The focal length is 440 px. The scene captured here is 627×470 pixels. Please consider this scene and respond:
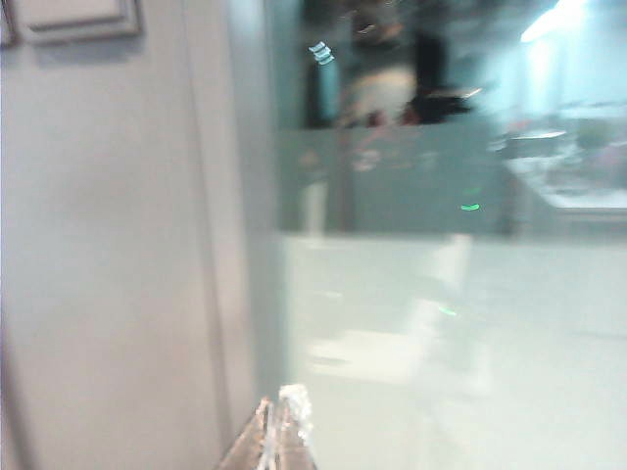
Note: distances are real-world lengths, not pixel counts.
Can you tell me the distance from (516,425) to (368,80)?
101.30 inches

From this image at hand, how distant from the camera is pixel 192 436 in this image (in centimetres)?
36.9

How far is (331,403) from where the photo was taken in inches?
15.67

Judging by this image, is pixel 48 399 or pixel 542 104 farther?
pixel 542 104

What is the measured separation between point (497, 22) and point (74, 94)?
8.425 feet

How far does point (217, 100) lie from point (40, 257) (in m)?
0.207

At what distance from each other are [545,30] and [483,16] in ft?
1.062

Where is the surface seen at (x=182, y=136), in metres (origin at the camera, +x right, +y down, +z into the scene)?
(-0.091, -0.065, 0.299)

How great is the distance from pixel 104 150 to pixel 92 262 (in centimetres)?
9.1

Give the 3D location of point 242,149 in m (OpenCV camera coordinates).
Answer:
(-0.051, -0.056, 0.294)

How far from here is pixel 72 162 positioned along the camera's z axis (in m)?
0.329

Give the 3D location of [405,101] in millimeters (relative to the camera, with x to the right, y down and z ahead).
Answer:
(511, -787, 2655)

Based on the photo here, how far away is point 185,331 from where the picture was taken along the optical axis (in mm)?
341

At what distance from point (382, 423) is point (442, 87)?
8.158 feet

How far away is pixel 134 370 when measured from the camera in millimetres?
369

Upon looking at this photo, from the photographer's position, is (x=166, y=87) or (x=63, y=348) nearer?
(x=166, y=87)

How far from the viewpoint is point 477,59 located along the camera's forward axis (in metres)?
2.464

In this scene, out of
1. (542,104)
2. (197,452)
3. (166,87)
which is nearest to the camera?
(166,87)

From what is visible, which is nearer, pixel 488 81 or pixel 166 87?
pixel 166 87

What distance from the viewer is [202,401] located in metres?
0.353

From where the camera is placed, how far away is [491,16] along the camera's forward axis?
238.9 centimetres

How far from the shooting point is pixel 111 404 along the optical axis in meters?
0.387

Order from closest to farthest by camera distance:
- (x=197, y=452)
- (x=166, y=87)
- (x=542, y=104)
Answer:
1. (x=166, y=87)
2. (x=197, y=452)
3. (x=542, y=104)
